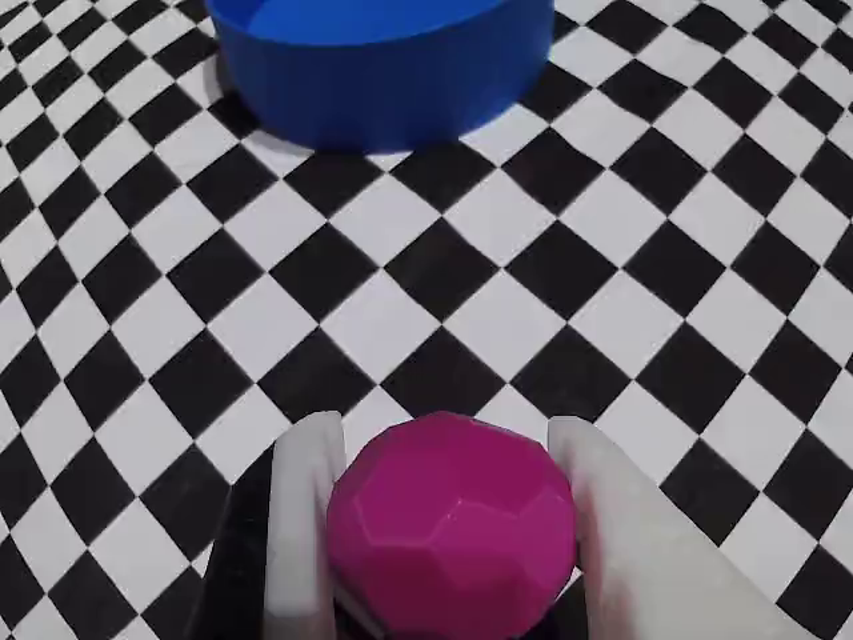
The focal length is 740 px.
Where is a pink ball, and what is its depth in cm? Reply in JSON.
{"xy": [451, 516], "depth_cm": 8.2}
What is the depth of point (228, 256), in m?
0.174
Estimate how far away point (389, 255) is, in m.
0.174
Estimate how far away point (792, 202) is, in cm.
18.2
